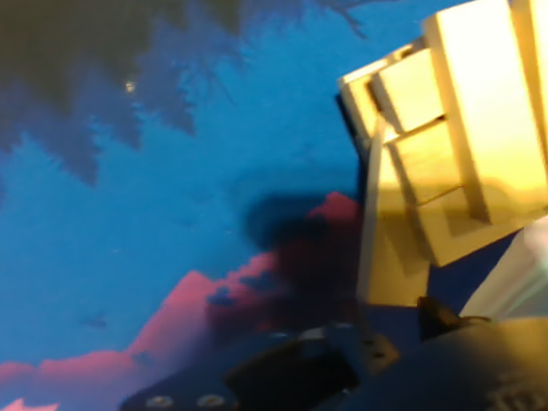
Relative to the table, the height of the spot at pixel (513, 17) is 78 millimeters.
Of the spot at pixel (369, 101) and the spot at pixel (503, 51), the spot at pixel (369, 101) is lower.
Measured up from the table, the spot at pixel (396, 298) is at 58 millimeters.
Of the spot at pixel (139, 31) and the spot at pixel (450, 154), the spot at pixel (139, 31) is lower.
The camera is 281 millimeters above the table.
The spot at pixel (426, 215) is 72 millimeters above the table.
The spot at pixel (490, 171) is 85 millimeters above the table.
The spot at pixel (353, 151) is 0 millimeters above the table.
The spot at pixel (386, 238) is 58 millimeters above the table.
